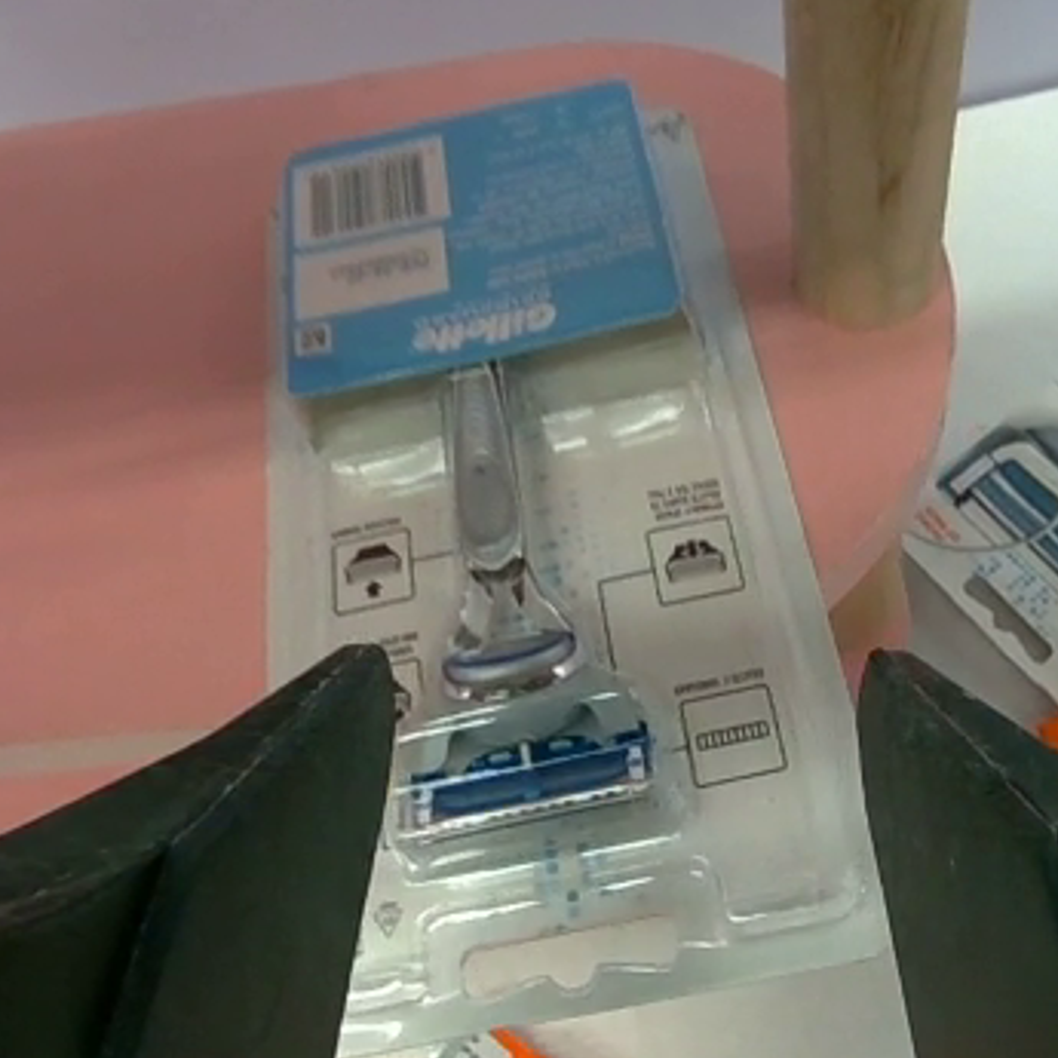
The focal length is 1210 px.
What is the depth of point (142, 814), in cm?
9.0
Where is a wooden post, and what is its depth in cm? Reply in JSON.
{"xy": [878, 50], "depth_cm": 18.9}
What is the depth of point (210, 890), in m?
0.088
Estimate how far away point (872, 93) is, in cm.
19.6
